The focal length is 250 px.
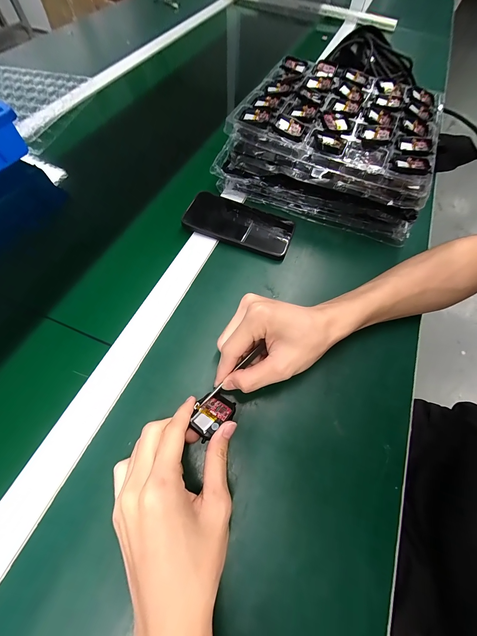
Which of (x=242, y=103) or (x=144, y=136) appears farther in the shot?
(x=144, y=136)

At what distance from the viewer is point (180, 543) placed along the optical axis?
0.541 ft

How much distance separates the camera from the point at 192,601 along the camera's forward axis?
0.158 meters

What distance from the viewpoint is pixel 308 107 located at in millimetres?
359

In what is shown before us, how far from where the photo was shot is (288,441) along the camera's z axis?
0.837ft

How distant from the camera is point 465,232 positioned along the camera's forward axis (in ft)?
4.581

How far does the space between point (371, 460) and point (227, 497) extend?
0.508ft

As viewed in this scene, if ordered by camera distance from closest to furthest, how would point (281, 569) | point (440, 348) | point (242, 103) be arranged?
point (281, 569)
point (242, 103)
point (440, 348)

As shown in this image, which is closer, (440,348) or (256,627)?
(256,627)

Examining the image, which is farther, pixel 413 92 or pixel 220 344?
pixel 413 92

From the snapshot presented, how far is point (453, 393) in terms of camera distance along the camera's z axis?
97.8 cm

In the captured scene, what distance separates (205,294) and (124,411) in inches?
6.45

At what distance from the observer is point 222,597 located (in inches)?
7.56

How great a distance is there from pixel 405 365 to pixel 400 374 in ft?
0.043

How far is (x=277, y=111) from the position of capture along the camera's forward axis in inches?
14.10

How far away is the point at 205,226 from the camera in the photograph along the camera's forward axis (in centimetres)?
35.9

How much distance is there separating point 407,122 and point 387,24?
0.705 meters

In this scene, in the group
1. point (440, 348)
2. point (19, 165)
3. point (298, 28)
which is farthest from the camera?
point (440, 348)

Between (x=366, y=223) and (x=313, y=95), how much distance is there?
216 millimetres

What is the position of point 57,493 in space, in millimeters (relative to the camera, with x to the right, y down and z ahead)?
(-163, 159, 222)

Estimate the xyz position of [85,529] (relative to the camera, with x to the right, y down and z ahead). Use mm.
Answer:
(-134, 186, 217)

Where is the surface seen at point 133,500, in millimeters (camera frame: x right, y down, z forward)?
(-75, 130, 175)

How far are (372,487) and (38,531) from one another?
0.996ft
